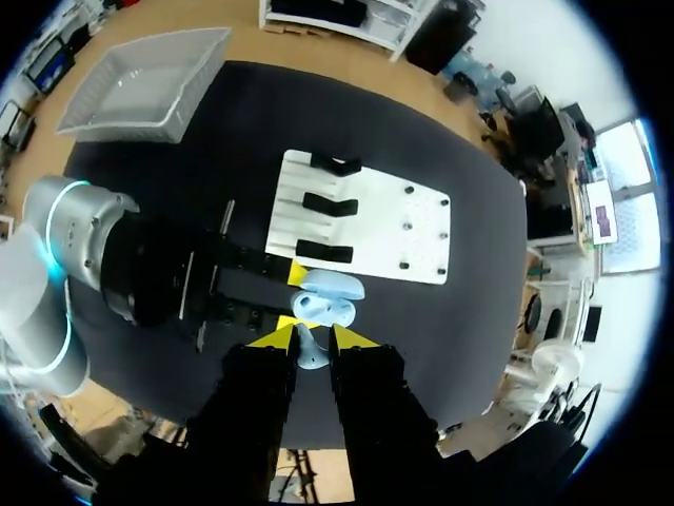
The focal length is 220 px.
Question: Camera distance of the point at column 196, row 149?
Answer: It's about 27.1 cm away.

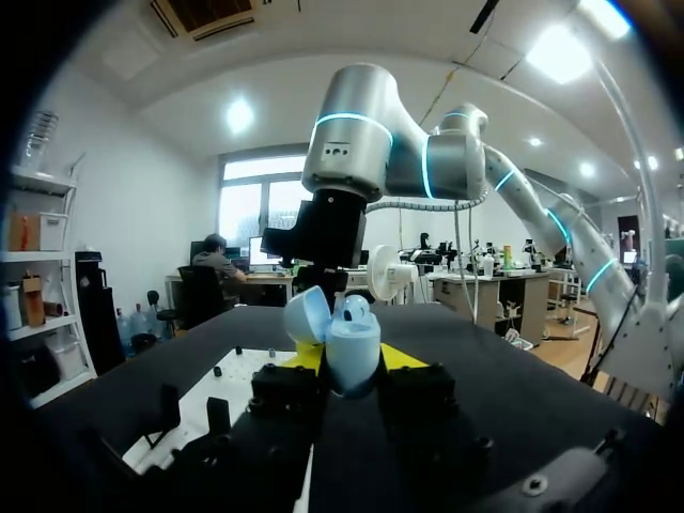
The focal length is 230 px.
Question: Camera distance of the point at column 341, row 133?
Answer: It's about 20.5 cm away.

